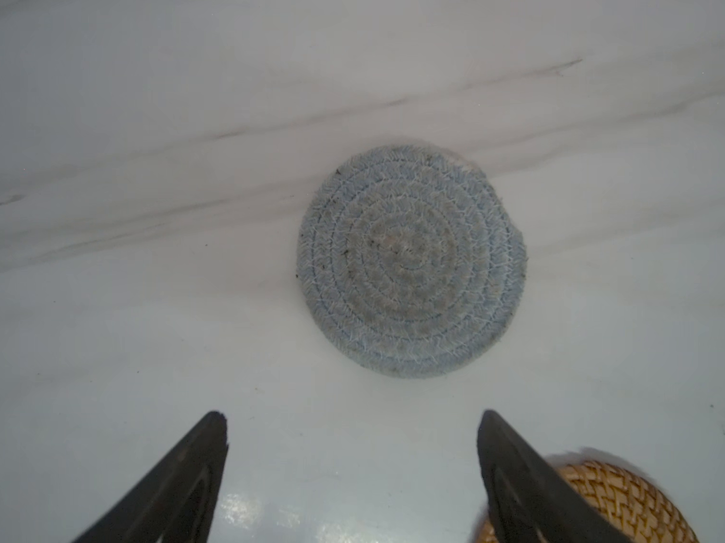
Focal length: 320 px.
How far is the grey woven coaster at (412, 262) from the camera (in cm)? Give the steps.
True span ≈ 11.0 cm
Opposite edges: (346, 161), (470, 361)
Span in pixels = sqrt((470 - 346)^2 + (361 - 161)^2) = 235 px
Distance from the camera = focal length * true span / span in pixels = 320 * 11.0 / 235 = 15.0 cm
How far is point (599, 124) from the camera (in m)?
0.165
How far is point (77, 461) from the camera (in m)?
0.153
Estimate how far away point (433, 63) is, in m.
0.170
